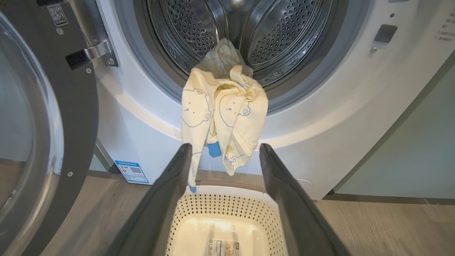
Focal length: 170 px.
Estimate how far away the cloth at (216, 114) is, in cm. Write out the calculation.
True span ≈ 15.2 cm
Edge pixels: (181, 114), (265, 116)
Apparent span = √((265 - 181)² + (116 - 114)²) = 84 px
Distance from the camera = focal length × true span / apparent span = 170 × 15.2 / 84 = 30.8 cm
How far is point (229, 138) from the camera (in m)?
0.342
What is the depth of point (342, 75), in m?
0.265
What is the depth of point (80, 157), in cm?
25.6
